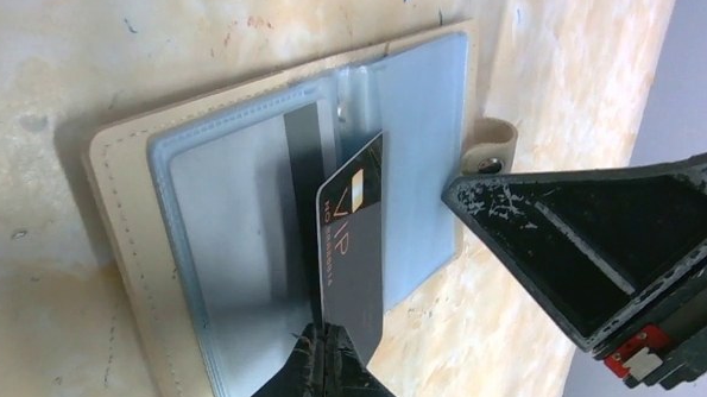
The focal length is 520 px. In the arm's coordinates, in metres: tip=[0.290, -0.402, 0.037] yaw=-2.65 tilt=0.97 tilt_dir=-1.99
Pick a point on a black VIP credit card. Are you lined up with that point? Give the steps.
Black VIP credit card: at (349, 222)
Going straight down, the gripper lands at: (271, 316)
Error right in the picture: about 0.016 m
Error up in the picture: about 0.030 m
Picture right, in the arm's axes = (cos(yaw), sin(yaw)) = (cos(-2.65), sin(-2.65)) = (-0.882, -0.472)
Picture up, in the arm's axes = (-sin(yaw), cos(yaw)) = (0.472, -0.882)
Move = error right * picture right + error up * picture up = 0.016 * (-0.882, -0.472) + 0.030 * (0.472, -0.882) = (0.000, -0.034) m
Target = tip + move = (0.290, -0.402) + (0.000, -0.034) = (0.290, -0.436) m
Distance to move = sqrt(0.000^2 + (-0.034)^2) = 0.034 m
Lined up (within 0.02 m)? 0.034 >= 0.02, so no
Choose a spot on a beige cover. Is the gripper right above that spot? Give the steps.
Beige cover: at (119, 175)
Going straight down, the gripper lands at: (271, 316)
Error right in the picture: about -0.050 m
Error up in the picture: about 0.051 m
Picture right, in the arm's axes = (cos(yaw), sin(yaw)) = (cos(-2.65), sin(-2.65)) = (-0.882, -0.472)
Picture up, in the arm's axes = (-sin(yaw), cos(yaw)) = (0.472, -0.882)
Move = error right * picture right + error up * picture up = -0.050 * (-0.882, -0.472) + 0.051 * (0.472, -0.882) = (0.068, -0.021) m
Target = tip + move = (0.290, -0.402) + (0.068, -0.021) = (0.358, -0.423) m
Distance to move = sqrt(0.068^2 + (-0.021)^2) = 0.071 m
Lined up (within 0.02 m)? 0.071 >= 0.02, so no
